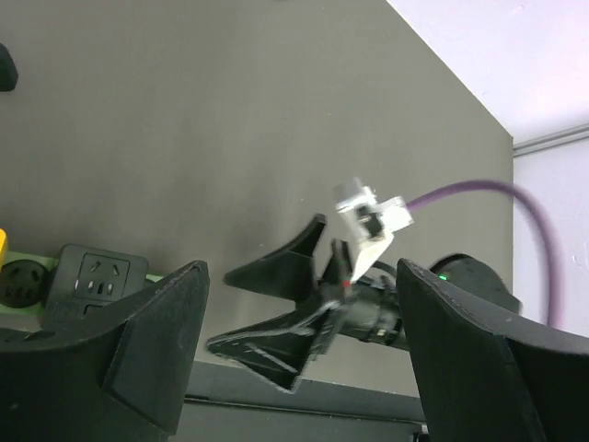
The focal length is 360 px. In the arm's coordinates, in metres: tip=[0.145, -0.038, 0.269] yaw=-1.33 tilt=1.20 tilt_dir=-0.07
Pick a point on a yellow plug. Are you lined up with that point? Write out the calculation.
Yellow plug: pixel (3, 234)
Where the gripper would land, going straight down: (137, 287)
Offset right in the image ≈ -0.107 m
Offset up in the image ≈ 0.030 m
Image right, in the arm's axes = (cos(yaw), sin(yaw)) = (cos(-1.33), sin(-1.33)) = (0.238, -0.971)
Image up, in the arm's axes = (-sin(yaw), cos(yaw)) = (0.971, 0.238)
Move = offset right × image right + offset up × image up = -0.107 × (0.238, -0.971) + 0.030 × (0.971, 0.238) = (0.004, 0.111) m
Goal = tip + move = (0.145, -0.038) + (0.004, 0.111) = (0.149, 0.073) m
Distance to move = √(0.004² + 0.111²) = 0.111 m
Lined up (within 0.02 m)? 0.111 ≥ 0.02, so no
